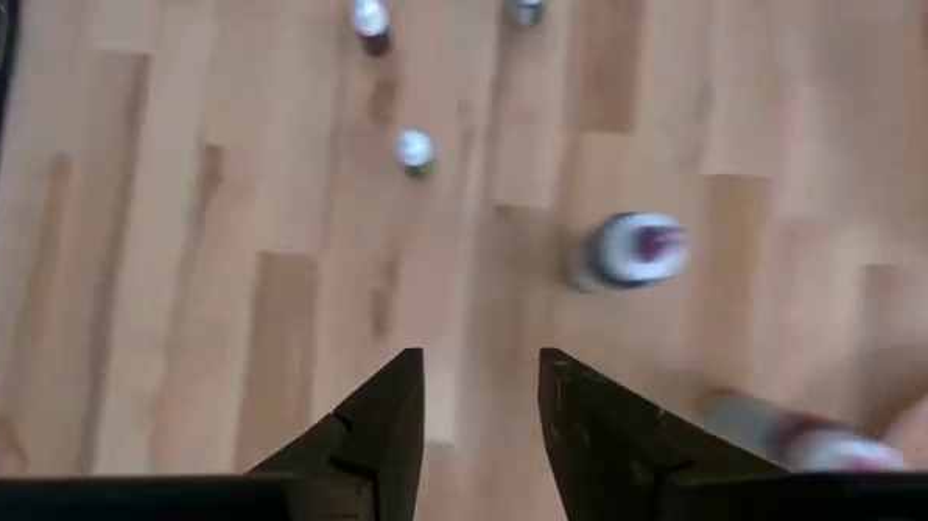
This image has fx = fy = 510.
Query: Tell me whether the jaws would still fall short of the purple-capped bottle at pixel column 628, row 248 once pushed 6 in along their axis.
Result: no
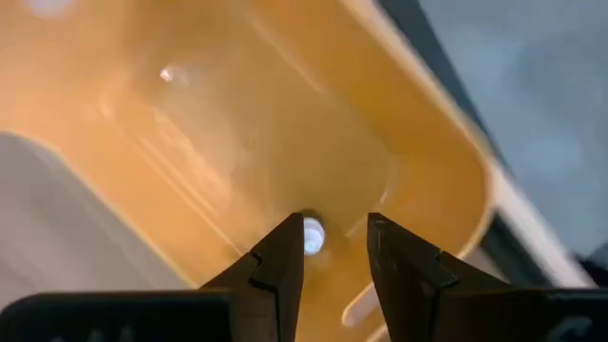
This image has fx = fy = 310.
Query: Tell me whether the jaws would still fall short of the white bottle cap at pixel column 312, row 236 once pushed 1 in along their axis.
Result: yes
